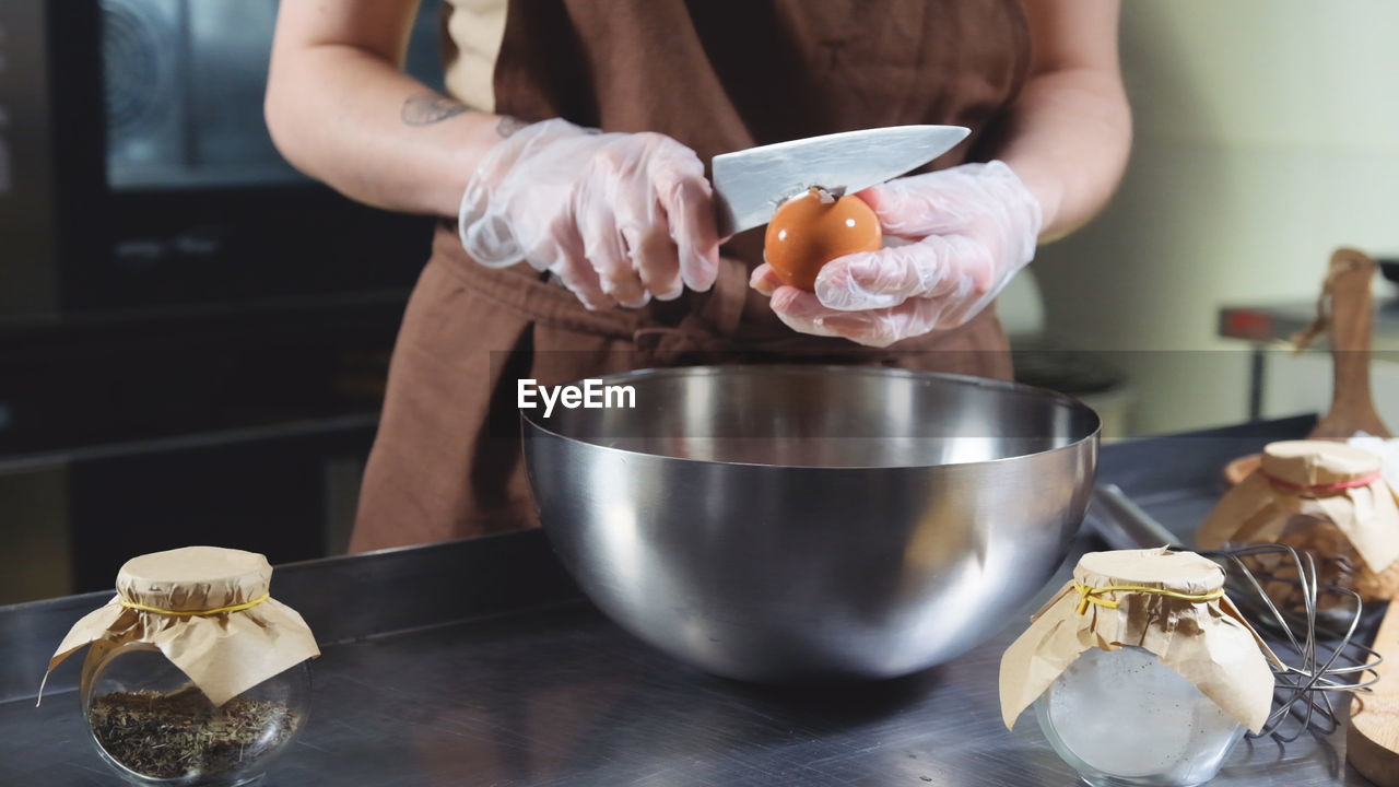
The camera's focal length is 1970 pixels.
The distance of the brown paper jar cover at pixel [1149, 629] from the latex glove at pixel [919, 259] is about 25.2 cm.
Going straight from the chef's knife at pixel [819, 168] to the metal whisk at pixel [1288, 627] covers 28.5 cm.
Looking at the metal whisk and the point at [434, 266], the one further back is the point at [434, 266].
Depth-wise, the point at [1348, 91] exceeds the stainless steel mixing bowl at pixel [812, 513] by 50.2 cm.
